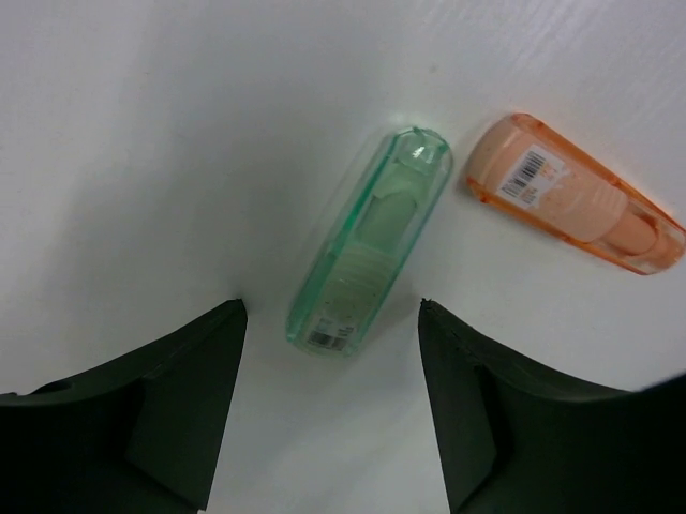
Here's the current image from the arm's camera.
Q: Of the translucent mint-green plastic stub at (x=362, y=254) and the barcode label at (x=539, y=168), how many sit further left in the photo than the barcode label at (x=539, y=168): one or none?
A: one
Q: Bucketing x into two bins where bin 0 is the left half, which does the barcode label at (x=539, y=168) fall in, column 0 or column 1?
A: column 1
